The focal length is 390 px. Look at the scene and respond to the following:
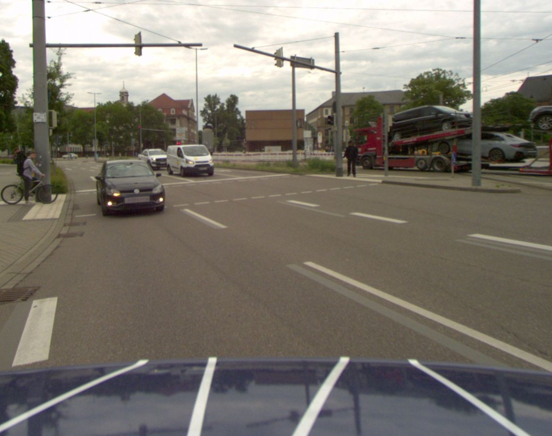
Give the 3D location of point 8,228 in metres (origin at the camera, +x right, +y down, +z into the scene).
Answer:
(-6.48, 0.29, 8.63)

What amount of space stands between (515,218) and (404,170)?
18.4 metres

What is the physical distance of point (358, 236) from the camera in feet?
26.0

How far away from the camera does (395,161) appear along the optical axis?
26.5m

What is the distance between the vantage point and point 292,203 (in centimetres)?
1256

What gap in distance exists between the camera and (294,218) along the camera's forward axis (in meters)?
9.95

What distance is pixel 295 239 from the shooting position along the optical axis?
25.0 feet

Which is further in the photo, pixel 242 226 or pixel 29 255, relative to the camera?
pixel 242 226

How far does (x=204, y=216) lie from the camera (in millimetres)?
10341

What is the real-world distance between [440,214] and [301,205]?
12.0 feet

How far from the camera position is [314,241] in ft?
24.6

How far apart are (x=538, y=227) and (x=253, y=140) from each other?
57.3 m

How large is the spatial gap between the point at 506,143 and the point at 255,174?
1312 cm

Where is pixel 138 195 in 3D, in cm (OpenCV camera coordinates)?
(-353, -54, 948)

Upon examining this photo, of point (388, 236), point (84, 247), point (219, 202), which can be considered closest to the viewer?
point (84, 247)

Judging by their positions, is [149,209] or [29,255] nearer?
[29,255]

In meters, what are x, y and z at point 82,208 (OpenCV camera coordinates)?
(-6.42, -0.28, 12.09)

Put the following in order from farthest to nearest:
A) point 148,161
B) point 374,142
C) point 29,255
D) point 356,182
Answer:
point 148,161 > point 374,142 > point 356,182 > point 29,255

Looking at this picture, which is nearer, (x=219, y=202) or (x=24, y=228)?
(x=24, y=228)

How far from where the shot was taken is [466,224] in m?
8.98

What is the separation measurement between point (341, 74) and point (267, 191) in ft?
26.9

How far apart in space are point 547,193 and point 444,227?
23.1 ft

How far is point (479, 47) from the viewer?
43.3ft
